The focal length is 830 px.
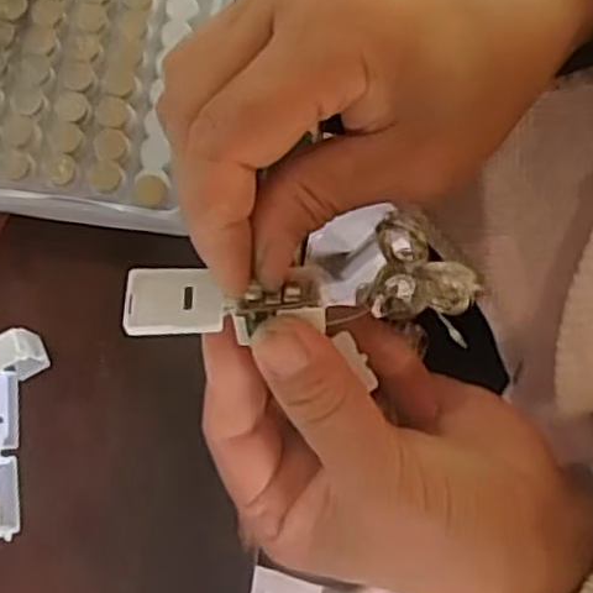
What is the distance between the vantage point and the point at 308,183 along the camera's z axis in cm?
22.0

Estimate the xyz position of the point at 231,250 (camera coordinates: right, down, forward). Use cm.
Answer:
(-1.7, -1.2, 21.1)

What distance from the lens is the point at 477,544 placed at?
23.4 centimetres

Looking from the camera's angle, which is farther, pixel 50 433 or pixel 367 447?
pixel 50 433

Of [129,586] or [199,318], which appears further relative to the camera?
[129,586]

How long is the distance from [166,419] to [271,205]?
125 millimetres

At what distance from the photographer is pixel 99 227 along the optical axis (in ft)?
1.005

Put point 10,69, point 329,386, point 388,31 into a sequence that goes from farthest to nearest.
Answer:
point 10,69, point 329,386, point 388,31

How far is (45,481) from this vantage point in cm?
29.9

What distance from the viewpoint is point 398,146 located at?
215 millimetres

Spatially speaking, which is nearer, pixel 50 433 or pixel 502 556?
pixel 502 556

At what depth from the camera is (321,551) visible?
0.825 feet

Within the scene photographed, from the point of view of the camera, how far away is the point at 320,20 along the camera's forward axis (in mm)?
189

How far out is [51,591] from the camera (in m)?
0.291

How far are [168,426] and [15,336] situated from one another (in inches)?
2.62

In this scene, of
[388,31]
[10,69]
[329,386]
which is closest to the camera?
[388,31]

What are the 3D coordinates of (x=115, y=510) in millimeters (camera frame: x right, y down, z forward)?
(-66, 77, 303)

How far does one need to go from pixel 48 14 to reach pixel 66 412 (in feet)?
0.478

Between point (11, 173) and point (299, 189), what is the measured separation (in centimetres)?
12.1

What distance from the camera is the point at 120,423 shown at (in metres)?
0.309

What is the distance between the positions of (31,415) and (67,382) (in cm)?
1.7

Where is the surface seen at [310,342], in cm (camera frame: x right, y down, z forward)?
(0.4, 1.2, 22.2)

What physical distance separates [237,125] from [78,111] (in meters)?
0.113
